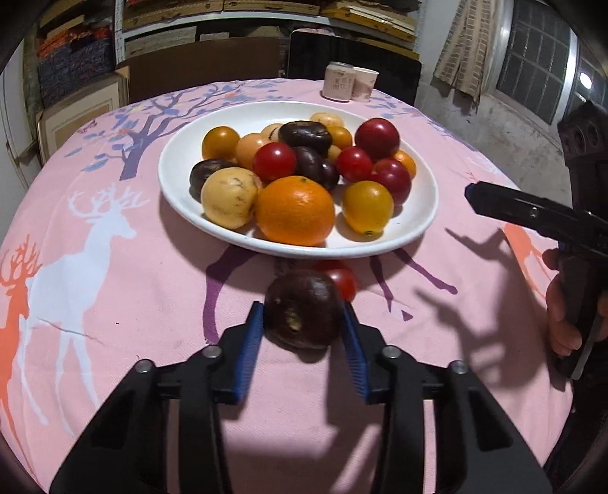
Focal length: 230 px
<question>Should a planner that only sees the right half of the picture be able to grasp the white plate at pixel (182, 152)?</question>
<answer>no</answer>
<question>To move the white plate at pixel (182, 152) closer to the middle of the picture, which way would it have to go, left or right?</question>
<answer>right</answer>
